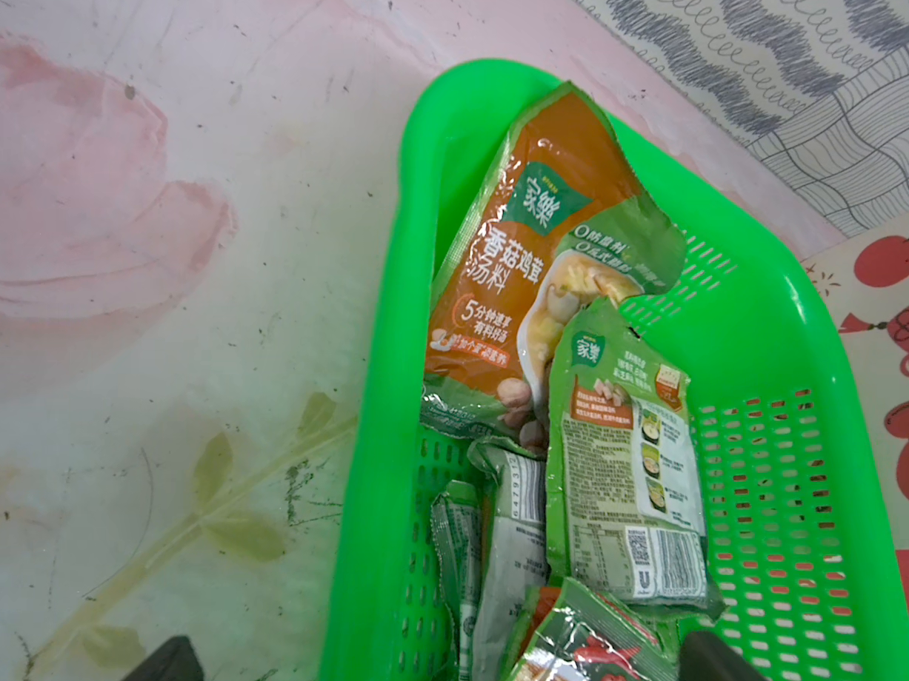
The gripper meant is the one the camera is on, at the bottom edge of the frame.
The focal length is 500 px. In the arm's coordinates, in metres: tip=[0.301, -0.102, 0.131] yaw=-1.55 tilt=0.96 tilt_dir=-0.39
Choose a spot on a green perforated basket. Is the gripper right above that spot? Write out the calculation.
Green perforated basket: at (798, 525)
Spot straight below the gripper: (401, 652)
Gap right in the image ~ 0.234 m
Gap up in the image ~ 0.041 m
Image right, in the arm's axes = (cos(yaw), sin(yaw)) = (cos(-1.55), sin(-1.55)) = (0.021, -1.000)
Image up, in the arm's axes = (-sin(yaw), cos(yaw)) = (1.000, 0.021)
Move = gap right * image right + gap up * image up = 0.234 * (0.021, -1.000) + 0.041 * (1.000, 0.021) = (0.046, -0.233) m
Target = tip + move = (0.301, -0.102) + (0.046, -0.233) = (0.347, -0.335) m
Distance to move = sqrt(0.046**2 + (-0.233)**2) = 0.237 m
Lined up (within 0.02 m)? 0.237 >= 0.02, so no
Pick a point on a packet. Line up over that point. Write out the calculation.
Packet: at (565, 238)
Spot straight below the gripper: (401, 652)
Gap right in the image ~ 0.099 m
Gap up in the image ~ 0.161 m
Image right, in the arm's axes = (cos(yaw), sin(yaw)) = (cos(-1.55), sin(-1.55)) = (0.021, -1.000)
Image up, in the arm's axes = (-sin(yaw), cos(yaw)) = (1.000, 0.021)
Move = gap right * image right + gap up * image up = 0.099 * (0.021, -1.000) + 0.161 * (1.000, 0.021) = (0.163, -0.096) m
Target = tip + move = (0.301, -0.102) + (0.163, -0.096) = (0.464, -0.198) m
Distance to move = sqrt(0.163**2 + (-0.096)**2) = 0.189 m
Lined up to begin with (within 0.02 m)? 0.189 >= 0.02, so no
